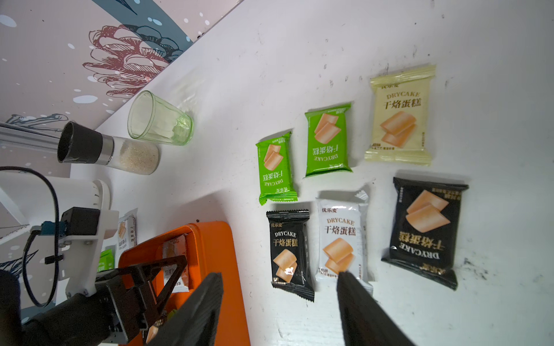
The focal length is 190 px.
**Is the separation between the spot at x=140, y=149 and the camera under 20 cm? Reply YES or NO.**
NO.

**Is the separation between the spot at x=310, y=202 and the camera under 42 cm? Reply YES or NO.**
YES.

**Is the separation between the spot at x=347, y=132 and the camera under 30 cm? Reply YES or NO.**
YES.

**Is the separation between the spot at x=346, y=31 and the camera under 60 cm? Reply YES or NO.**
YES.

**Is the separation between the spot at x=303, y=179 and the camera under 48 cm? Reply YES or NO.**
YES.

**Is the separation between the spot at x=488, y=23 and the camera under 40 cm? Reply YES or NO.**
YES.

